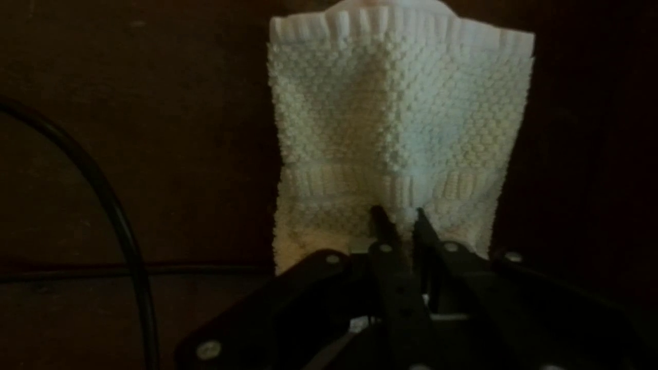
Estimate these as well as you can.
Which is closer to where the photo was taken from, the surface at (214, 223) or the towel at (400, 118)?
It's the towel at (400, 118).
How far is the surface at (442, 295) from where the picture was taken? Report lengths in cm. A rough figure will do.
It's roughly 12 centimeters from the lens.
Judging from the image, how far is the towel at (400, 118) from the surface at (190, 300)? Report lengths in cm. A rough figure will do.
13 centimeters or so.
